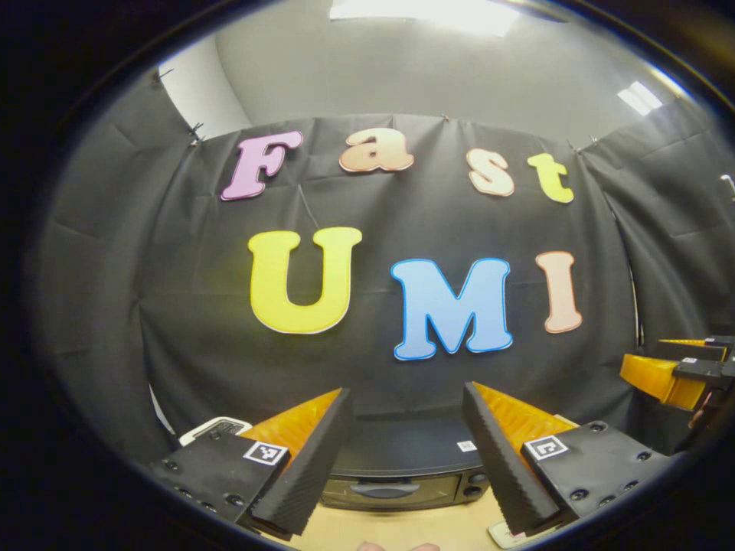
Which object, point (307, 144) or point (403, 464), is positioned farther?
point (307, 144)

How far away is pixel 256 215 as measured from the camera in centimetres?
75.7

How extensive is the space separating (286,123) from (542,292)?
1.324 m

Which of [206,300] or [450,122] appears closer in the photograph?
[206,300]

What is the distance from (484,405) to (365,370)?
1.896 ft

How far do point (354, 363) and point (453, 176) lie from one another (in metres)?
0.784

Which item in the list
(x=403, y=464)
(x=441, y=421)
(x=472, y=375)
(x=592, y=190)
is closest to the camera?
(x=403, y=464)

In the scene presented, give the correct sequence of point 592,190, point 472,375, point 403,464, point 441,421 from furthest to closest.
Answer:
point 592,190 > point 472,375 > point 441,421 > point 403,464

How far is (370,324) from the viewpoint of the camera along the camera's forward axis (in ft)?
2.171

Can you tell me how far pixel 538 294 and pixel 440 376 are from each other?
0.438 m

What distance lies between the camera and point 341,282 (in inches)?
26.89

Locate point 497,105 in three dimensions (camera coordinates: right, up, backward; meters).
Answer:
(0.981, 1.612, -1.319)

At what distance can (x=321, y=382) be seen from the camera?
2.055ft

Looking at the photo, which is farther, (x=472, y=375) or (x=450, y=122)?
(x=450, y=122)

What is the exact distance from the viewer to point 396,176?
789 millimetres

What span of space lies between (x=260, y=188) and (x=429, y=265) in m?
0.671

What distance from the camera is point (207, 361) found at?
0.630 m

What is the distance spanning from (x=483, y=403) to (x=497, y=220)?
0.790 m

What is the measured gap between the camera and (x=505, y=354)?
0.617m

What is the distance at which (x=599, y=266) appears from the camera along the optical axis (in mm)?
645

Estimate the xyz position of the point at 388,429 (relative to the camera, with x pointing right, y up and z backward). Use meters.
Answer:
(0.035, -0.409, -0.467)

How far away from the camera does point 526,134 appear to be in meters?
0.870

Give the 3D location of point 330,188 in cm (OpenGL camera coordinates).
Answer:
(-13.4, 33.4, -78.4)
